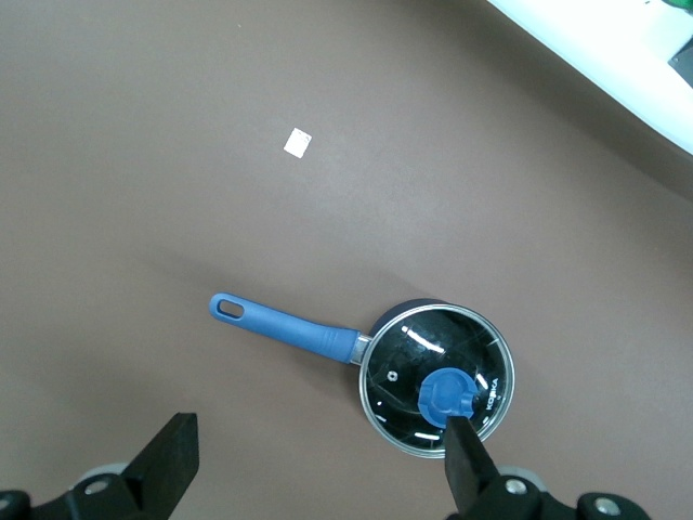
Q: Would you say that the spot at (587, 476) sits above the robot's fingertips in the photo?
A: no
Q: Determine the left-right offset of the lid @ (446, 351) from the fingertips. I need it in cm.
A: right by 12.2cm
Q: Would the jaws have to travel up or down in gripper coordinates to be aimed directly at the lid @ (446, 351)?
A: down
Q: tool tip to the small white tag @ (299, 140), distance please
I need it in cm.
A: around 42.1cm
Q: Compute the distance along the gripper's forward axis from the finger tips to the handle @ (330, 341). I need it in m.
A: around 0.280m
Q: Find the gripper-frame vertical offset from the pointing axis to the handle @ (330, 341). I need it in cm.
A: down by 4.4cm
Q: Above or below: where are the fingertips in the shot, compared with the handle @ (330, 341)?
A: below
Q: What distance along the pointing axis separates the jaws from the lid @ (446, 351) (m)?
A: around 0.319m
